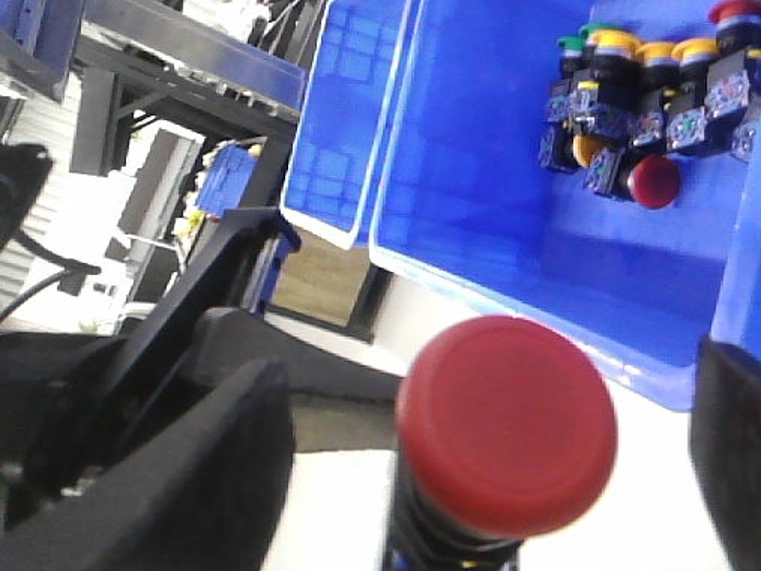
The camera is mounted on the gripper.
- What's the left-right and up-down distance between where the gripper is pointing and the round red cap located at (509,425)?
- right 0.2 centimetres, then down 0.5 centimetres
